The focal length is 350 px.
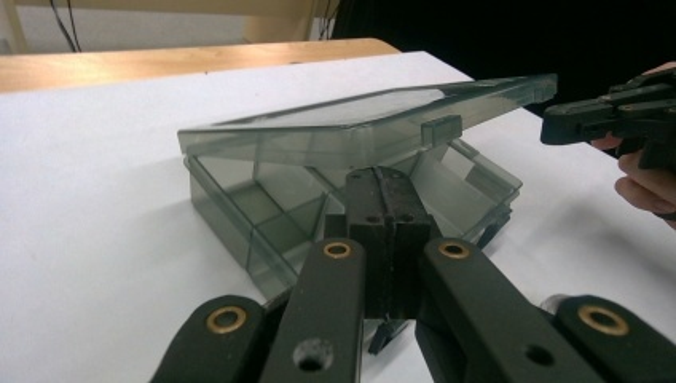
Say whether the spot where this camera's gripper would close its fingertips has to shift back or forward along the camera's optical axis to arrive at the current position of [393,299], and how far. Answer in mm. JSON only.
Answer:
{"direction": "back", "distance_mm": 33}

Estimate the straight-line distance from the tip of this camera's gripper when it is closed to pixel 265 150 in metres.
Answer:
0.050

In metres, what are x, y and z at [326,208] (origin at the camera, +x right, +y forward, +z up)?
(-0.007, 0.192, -0.009)

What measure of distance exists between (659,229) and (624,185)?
5.83 inches

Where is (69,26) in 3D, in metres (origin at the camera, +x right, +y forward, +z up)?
(-0.922, 1.179, 0.567)

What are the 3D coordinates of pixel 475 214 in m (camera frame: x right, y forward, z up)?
(0.093, 0.232, -0.015)

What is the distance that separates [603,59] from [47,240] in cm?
103.8

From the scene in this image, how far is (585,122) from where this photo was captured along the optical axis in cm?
22.7

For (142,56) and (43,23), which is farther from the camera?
(43,23)

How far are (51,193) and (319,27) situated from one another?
1.849 metres

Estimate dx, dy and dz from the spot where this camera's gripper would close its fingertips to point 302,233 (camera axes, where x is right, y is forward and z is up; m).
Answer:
(-0.030, 0.082, -0.021)

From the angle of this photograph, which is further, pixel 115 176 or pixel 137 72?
pixel 137 72

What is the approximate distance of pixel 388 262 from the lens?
0.251 feet

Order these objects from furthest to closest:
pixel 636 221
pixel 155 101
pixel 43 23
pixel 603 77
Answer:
pixel 43 23 > pixel 603 77 > pixel 636 221 > pixel 155 101

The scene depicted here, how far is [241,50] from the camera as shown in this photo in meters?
0.451

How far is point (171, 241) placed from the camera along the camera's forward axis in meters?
0.191

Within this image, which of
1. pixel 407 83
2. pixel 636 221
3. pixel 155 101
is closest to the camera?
pixel 155 101

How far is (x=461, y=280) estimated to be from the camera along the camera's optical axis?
6.1 centimetres

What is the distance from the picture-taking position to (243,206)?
0.729 feet

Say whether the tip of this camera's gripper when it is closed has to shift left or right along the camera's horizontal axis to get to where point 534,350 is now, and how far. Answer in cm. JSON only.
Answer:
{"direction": "right", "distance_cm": 1.8}

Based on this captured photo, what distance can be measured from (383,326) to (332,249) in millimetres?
102

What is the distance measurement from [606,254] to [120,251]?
360mm

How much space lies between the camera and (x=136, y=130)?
252 mm

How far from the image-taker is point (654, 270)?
0.958ft

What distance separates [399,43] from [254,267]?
4.147ft

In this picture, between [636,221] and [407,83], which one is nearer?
[636,221]

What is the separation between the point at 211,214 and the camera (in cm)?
19.6
